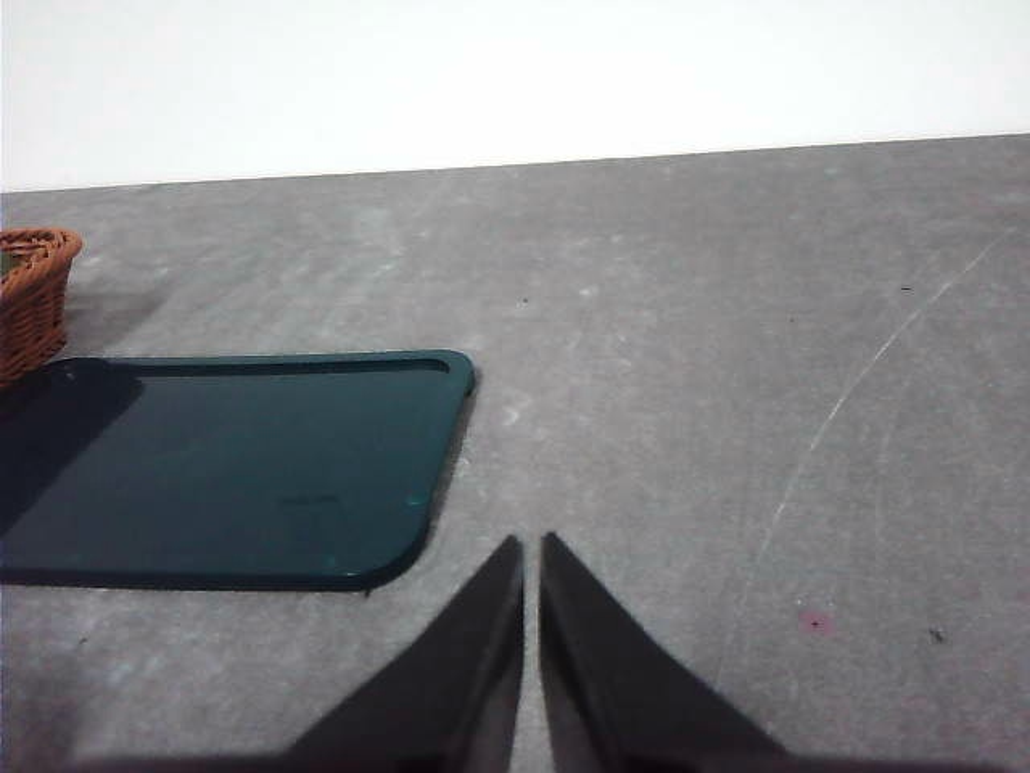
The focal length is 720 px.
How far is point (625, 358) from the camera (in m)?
0.393
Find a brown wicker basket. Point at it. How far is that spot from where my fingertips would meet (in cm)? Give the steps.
Where the fingertips would meet: pixel (533, 559), depth: about 12.3 cm
Brown wicker basket: pixel (34, 285), depth: about 41.6 cm
Ahead = object depth - fingertip depth = 41.6 - 12.3 = 29.3 cm
Right of the fingertips: about -28.2 cm
Down from the fingertips: about -8.6 cm
Total distance = sqrt(ahead^2 + right^2 + down^2) = sqrt(29.3^2 + (-28.2)^2 + (-8.6)^2) = 41.6 cm
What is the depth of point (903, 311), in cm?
40.5
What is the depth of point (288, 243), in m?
0.578
